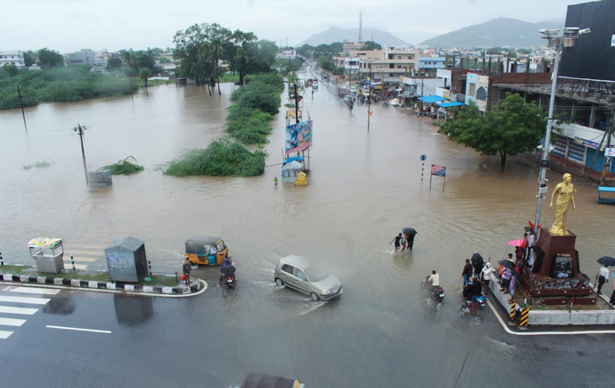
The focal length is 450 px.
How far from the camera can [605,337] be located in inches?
425

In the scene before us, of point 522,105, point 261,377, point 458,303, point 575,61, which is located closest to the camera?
point 261,377

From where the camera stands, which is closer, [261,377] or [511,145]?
[261,377]

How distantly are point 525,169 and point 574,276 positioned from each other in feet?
55.1

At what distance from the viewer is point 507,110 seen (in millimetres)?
25672

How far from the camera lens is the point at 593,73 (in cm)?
2878

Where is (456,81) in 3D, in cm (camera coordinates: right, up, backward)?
(1511, 1142, -4566)

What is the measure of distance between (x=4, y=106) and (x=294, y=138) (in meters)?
55.8

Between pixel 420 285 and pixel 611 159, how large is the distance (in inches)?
657

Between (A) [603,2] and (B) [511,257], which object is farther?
(A) [603,2]

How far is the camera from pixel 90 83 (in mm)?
79875

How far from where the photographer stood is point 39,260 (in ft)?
47.7

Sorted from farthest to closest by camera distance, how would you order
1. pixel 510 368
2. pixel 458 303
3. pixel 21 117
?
pixel 21 117 → pixel 458 303 → pixel 510 368

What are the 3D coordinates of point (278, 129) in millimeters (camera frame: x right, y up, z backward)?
(-3016, 6662, -45969)

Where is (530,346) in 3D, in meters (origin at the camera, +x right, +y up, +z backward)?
(5.22, -3.57, -10.51)

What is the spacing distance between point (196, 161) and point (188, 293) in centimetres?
1599

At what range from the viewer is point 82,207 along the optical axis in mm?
22062

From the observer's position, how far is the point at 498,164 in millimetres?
28719

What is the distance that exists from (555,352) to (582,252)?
23.5ft

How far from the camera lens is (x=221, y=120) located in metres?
51.0

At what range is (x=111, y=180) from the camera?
1022 inches

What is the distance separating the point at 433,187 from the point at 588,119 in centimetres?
1190

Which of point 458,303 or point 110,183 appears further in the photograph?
point 110,183
